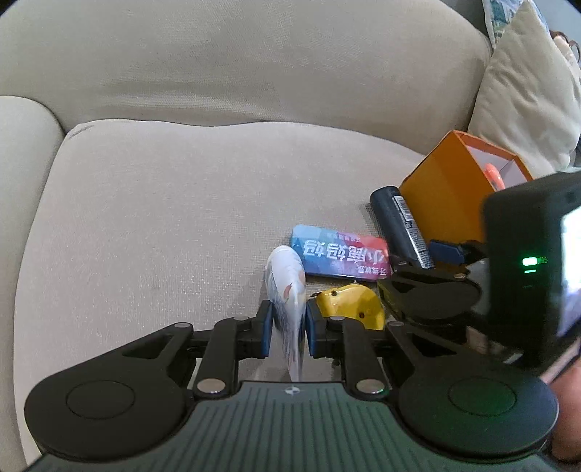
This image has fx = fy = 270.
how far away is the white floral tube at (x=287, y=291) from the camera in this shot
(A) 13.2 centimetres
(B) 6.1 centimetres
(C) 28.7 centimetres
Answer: (A) 13.2 centimetres
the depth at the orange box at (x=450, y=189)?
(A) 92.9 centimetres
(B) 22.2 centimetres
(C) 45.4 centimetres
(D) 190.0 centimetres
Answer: (B) 22.2 centimetres
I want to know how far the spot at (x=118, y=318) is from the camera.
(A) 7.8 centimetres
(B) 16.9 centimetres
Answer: (B) 16.9 centimetres
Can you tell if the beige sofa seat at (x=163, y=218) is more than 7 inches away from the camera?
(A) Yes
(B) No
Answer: (A) Yes
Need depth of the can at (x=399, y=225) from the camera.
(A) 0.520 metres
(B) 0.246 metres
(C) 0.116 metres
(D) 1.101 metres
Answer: (B) 0.246 metres
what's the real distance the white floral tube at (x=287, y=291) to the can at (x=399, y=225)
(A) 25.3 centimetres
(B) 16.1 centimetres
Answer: (B) 16.1 centimetres
